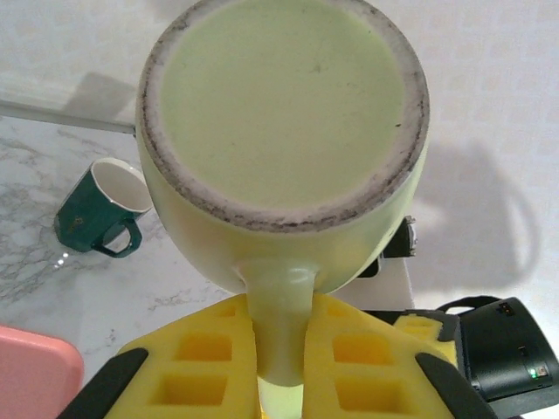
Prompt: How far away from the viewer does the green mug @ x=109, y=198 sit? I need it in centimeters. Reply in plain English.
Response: The z-distance from the camera to the green mug @ x=109, y=198 is 37.9 cm.

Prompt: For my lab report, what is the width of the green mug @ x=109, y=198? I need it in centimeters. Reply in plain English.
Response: The width across the green mug @ x=109, y=198 works out to 8.7 cm.

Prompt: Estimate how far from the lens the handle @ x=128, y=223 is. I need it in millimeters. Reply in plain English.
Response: The handle @ x=128, y=223 sits 401 mm from the camera.

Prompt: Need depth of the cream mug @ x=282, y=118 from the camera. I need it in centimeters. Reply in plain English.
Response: The cream mug @ x=282, y=118 appears at a camera distance of 6.3 cm.

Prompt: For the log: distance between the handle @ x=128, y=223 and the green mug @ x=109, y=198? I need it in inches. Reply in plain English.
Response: Taking depth into account, the handle @ x=128, y=223 and the green mug @ x=109, y=198 are 1.5 in apart.

